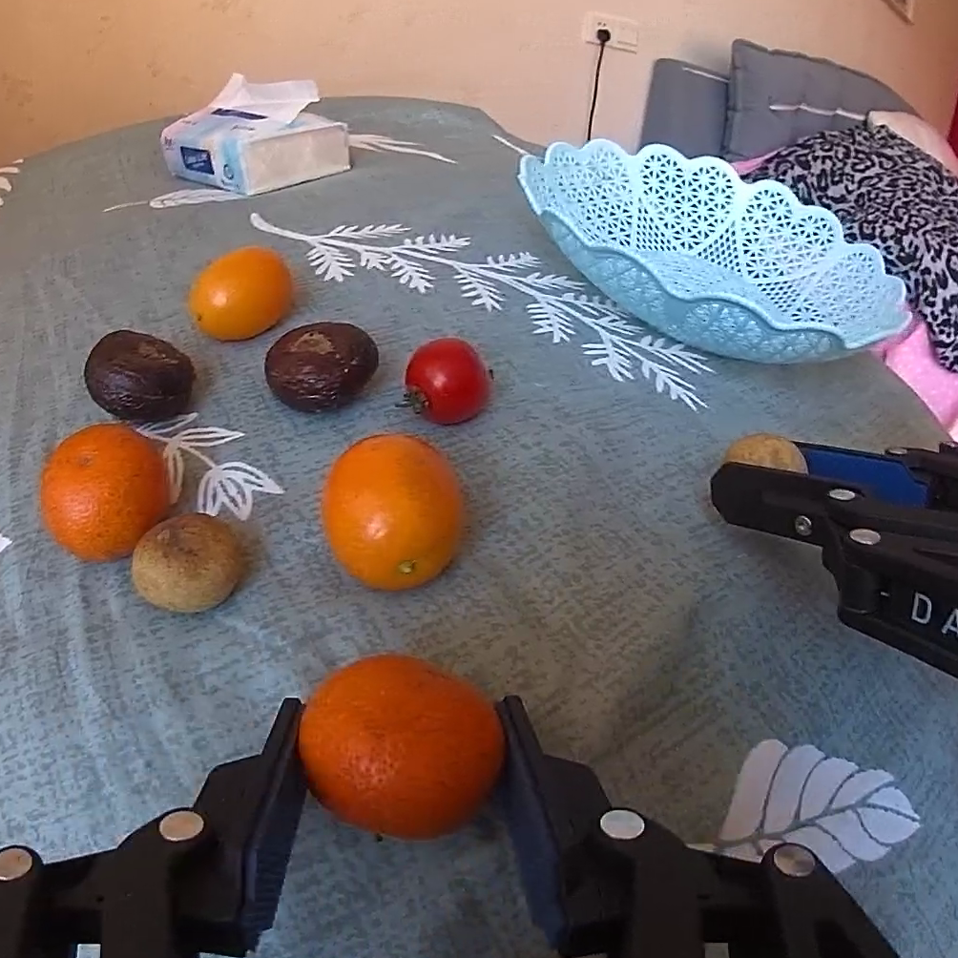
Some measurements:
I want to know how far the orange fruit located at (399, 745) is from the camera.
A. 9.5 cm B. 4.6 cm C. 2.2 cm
A.
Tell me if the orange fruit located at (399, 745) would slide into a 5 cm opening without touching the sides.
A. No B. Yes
B.
